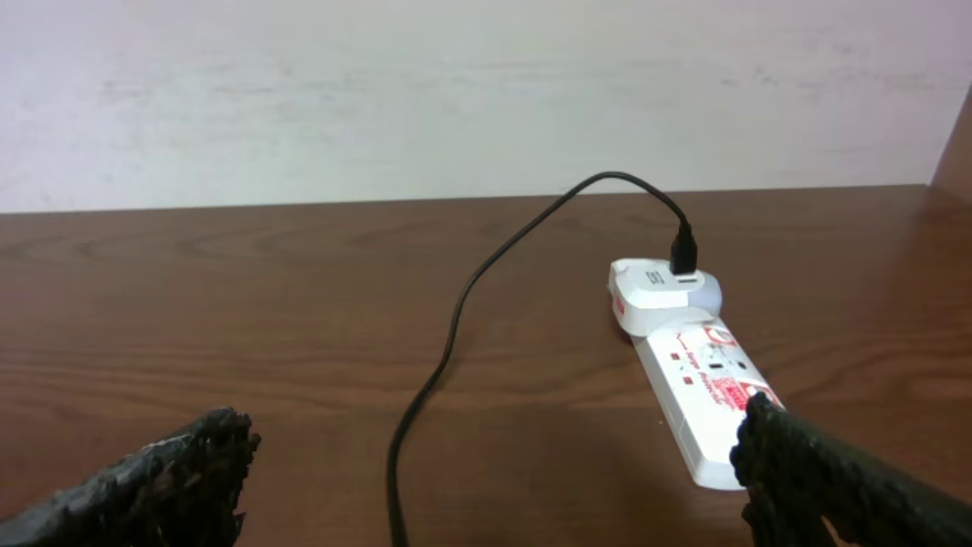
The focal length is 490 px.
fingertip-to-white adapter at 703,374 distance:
0.255 metres
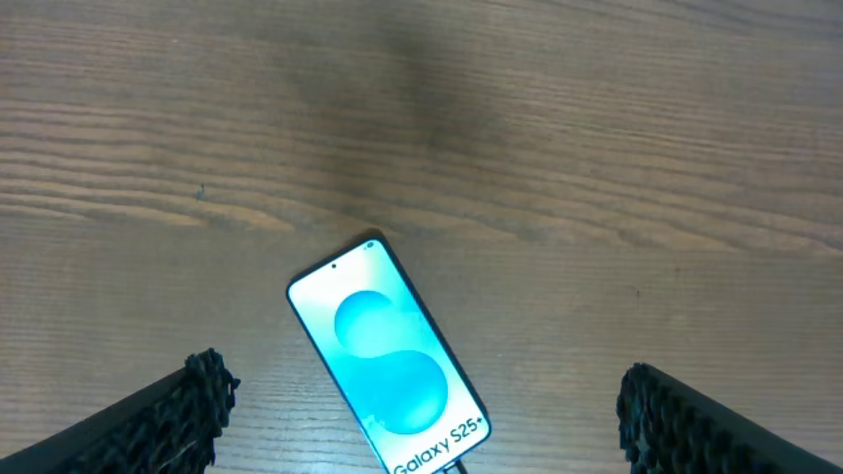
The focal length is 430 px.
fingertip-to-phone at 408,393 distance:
0.200 metres
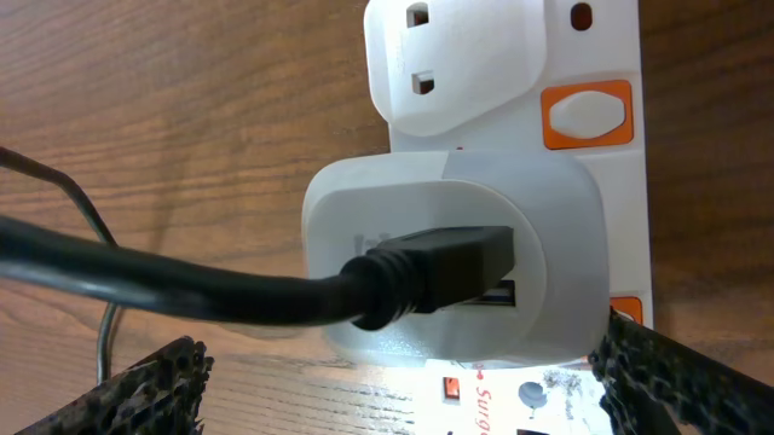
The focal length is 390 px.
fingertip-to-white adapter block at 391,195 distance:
0.042 metres
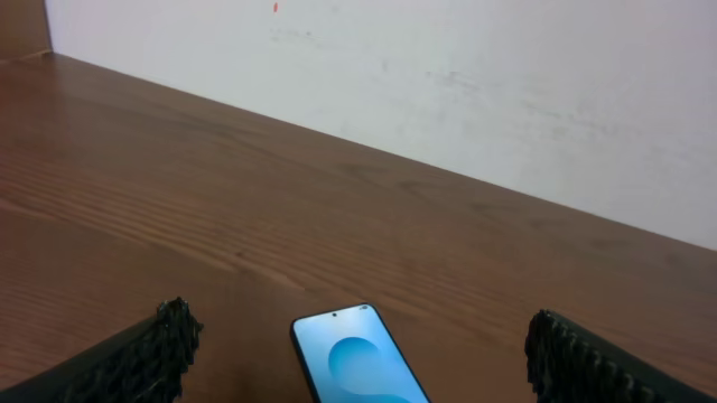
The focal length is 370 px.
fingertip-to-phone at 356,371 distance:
0.184 metres
